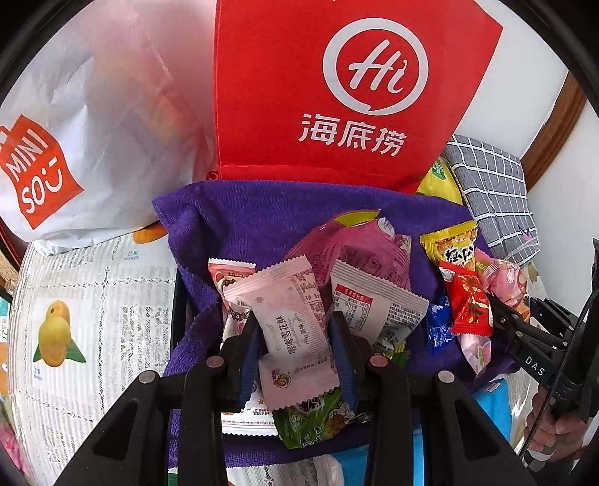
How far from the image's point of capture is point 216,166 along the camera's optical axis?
23.4cm

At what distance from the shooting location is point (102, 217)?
0.455 feet

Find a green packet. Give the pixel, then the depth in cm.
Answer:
(315, 419), 9.7 cm

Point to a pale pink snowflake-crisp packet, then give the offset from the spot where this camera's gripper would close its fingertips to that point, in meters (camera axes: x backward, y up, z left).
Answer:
(292,337), offset (0.022, -0.003, 0.001)

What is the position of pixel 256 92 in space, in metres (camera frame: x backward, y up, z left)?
(-0.126, 0.115, 0.026)

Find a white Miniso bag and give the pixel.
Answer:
[75, 131]

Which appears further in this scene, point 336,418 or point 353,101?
point 353,101

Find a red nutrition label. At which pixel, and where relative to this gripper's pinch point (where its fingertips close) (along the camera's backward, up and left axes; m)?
[354,305], offset (0.001, 0.008, -0.035)

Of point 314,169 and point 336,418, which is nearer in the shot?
point 336,418

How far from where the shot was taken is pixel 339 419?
0.10 meters

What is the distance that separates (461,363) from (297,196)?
229mm

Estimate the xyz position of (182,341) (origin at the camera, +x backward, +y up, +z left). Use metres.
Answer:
(-0.114, -0.046, 0.063)

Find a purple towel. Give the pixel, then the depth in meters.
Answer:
[262,217], 0.202 meters

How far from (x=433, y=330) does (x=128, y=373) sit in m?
0.24

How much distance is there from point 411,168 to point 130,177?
10.02 inches

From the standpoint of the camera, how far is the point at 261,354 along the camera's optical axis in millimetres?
107

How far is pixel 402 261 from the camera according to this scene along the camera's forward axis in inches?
5.64

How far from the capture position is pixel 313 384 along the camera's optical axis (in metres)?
0.10

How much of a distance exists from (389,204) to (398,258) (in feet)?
0.34

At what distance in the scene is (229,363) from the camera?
0.247 feet

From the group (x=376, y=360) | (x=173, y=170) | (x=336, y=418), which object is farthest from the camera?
(x=173, y=170)

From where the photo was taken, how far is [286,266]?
0.13 m

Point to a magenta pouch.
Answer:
(359, 243)
